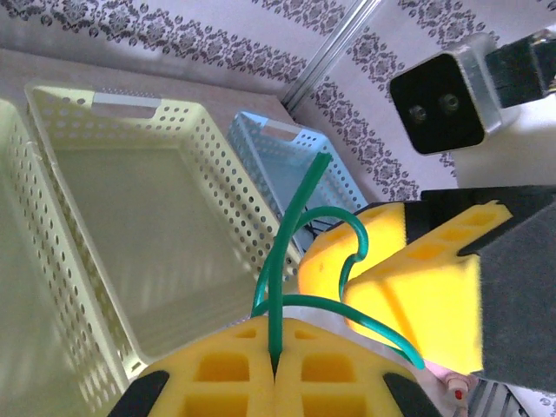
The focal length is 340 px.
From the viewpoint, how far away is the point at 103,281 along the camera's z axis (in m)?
0.249

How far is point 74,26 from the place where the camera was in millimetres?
469

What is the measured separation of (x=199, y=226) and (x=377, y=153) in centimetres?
47.9

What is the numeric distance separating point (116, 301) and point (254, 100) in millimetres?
597

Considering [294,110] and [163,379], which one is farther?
[294,110]

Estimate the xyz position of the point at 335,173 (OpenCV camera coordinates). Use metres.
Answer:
(0.114, -0.068, 0.613)

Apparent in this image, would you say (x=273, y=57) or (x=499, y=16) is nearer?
(x=499, y=16)

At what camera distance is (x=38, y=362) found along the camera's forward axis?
26.3 centimetres

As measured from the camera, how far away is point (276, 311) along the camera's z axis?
0.077m

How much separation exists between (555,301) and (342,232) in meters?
0.079

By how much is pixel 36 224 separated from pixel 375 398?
1.042ft

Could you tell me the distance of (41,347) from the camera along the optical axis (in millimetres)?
269

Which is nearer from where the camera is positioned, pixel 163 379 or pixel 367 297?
pixel 163 379

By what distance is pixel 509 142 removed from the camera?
0.144 meters

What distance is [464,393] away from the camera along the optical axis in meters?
0.505

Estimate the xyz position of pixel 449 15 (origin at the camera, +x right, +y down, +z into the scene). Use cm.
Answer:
(32.9, -36.4, 62.7)

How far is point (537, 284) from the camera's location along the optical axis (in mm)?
99

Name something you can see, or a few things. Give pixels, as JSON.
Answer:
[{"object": "green cable", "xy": [291, 226]}]
